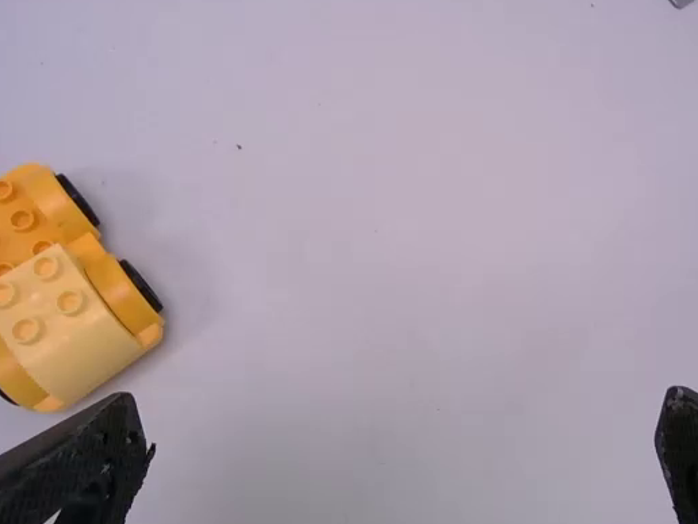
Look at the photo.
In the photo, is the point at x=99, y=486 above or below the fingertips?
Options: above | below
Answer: below
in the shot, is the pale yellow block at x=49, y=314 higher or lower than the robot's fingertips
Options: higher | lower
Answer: higher
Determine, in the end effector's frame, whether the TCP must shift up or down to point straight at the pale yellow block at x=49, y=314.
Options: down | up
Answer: down
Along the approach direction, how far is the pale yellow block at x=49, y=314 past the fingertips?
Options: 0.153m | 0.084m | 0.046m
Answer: 0.084m
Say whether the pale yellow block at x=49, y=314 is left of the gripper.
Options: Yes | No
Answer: Yes
